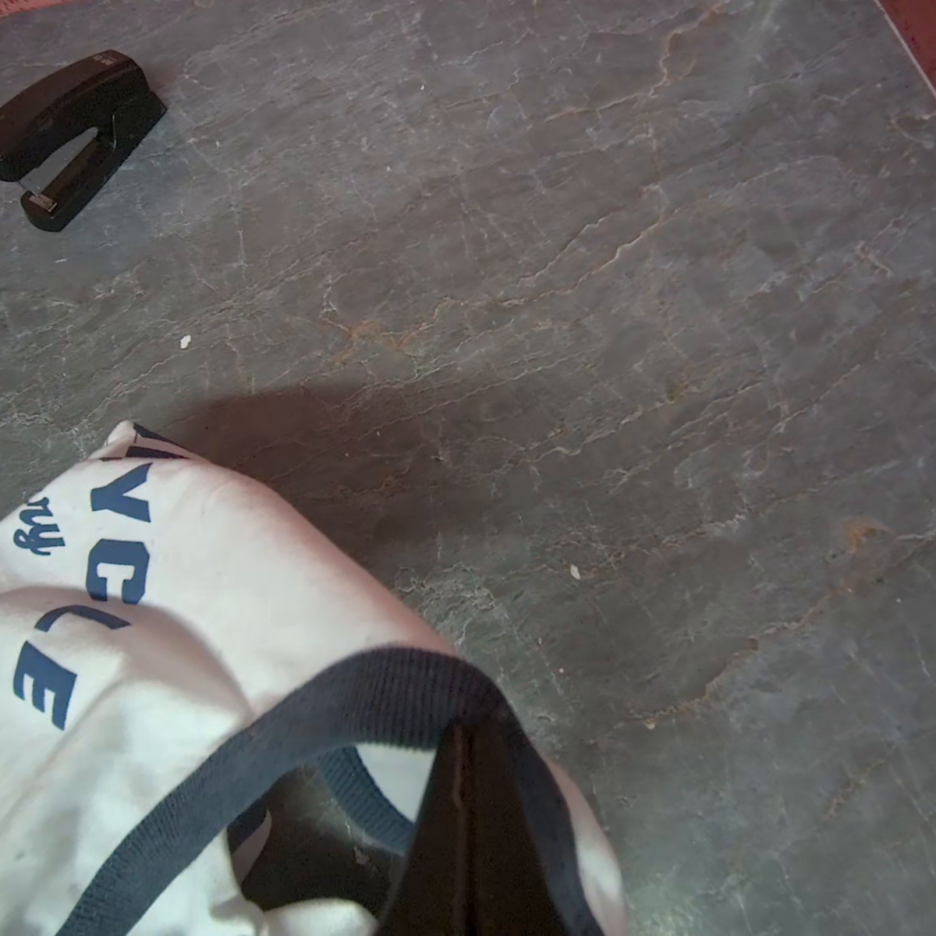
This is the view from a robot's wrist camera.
(1) What is the longest measurement of the black stapler?
(1) 53 mm
(2) 97 mm
Solution: 2
(2) Let me know the depth of the black stapler.
(1) 416 mm
(2) 293 mm
(3) 590 mm
(4) 207 mm
Solution: 2
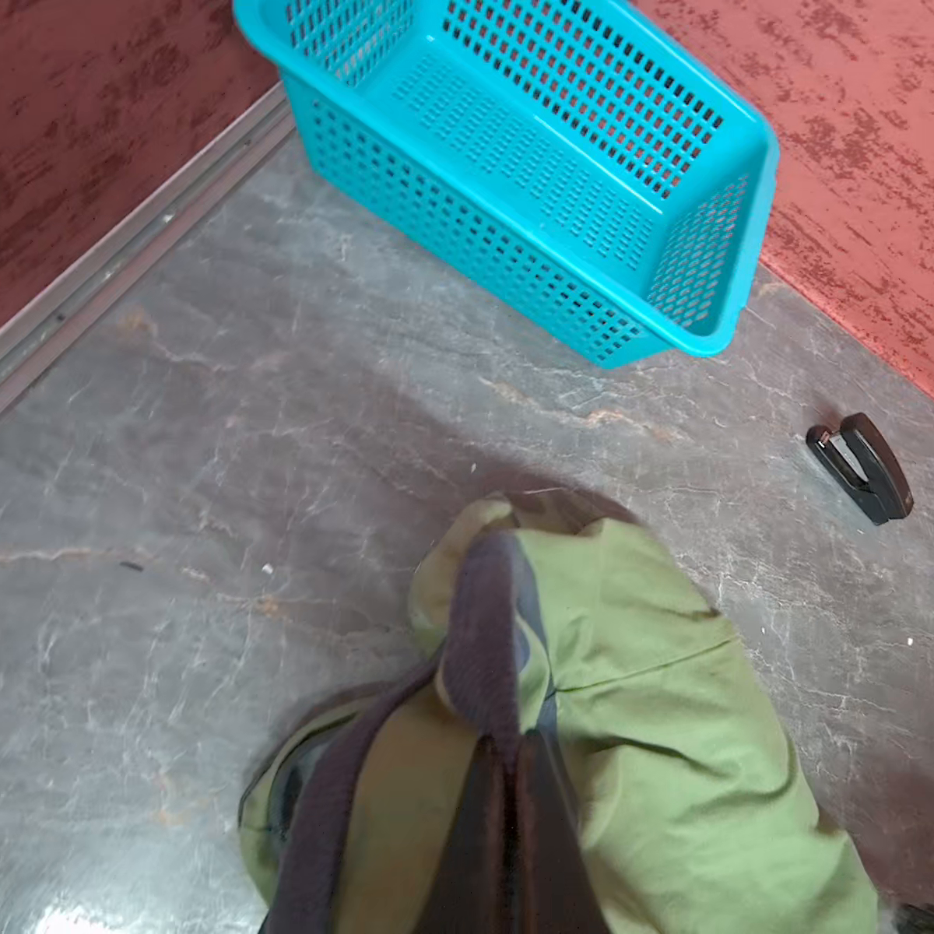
(3) What is the longest measurement of the small black stapler?
(1) 100 mm
(2) 54 mm
Solution: 1
(4) Let me know the depth of the teal basket.
(1) 677 mm
(2) 337 mm
(3) 478 mm
(4) 238 mm
Solution: 3
